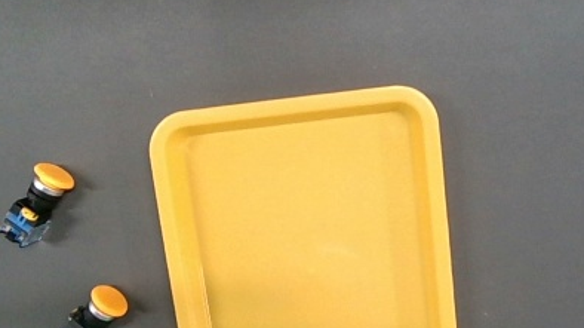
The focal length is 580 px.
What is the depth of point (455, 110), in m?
0.54
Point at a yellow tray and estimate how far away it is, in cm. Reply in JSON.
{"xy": [307, 269], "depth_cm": 57.0}
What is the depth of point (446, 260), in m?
0.54
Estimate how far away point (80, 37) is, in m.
0.55
